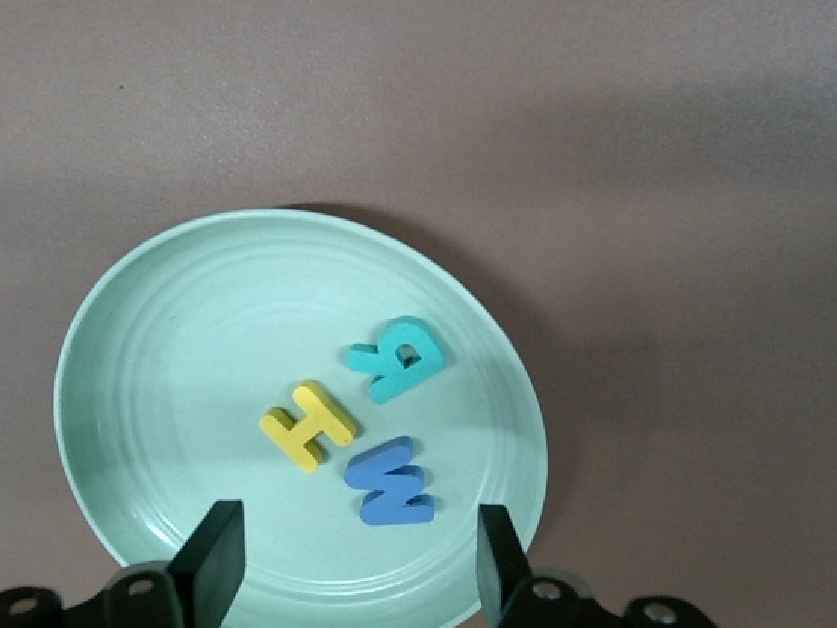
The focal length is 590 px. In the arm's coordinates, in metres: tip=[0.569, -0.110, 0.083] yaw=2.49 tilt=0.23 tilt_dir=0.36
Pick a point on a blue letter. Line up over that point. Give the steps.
Blue letter: at (395, 484)
Going straight down, the gripper lands at: (396, 418)
Offset right in the image ≈ 0.000 m
Offset up in the image ≈ -0.028 m
Image right, in the arm's axes = (cos(yaw), sin(yaw)) = (cos(2.49), sin(2.49)) = (-0.795, 0.606)
Image up, in the arm's axes = (-sin(yaw), cos(yaw)) = (-0.606, -0.795)
Move = offset right × image right + offset up × image up = 0.000 × (-0.795, 0.606) + (-0.028) × (-0.606, -0.795) = (0.017, 0.022) m
Target = tip + move = (0.569, -0.110) + (0.017, 0.022) = (0.586, -0.088) m
Distance to move = √(0.017² + 0.022²) = 0.028 m
Lined up before moving (within 0.02 m)? 0.028 ≥ 0.02, so no
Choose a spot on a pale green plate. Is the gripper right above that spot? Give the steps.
Pale green plate: at (150, 410)
Going straight down, the gripper lands at: (396, 418)
Offset right in the image ≈ -0.109 m
Offset up in the image ≈ -0.002 m
Image right, in the arm's axes = (cos(yaw), sin(yaw)) = (cos(2.49), sin(2.49)) = (-0.795, 0.606)
Image up, in the arm's axes = (-sin(yaw), cos(yaw)) = (-0.606, -0.795)
Move = offset right × image right + offset up × image up = -0.109 × (-0.795, 0.606) + (-0.002) × (-0.606, -0.795) = (0.088, -0.064) m
Target = tip + move = (0.569, -0.110) + (0.088, -0.064) = (0.657, -0.174) m
Distance to move = √(0.088² + (-0.064)²) = 0.109 m
Lined up (within 0.02 m)? 0.109 ≥ 0.02, so no
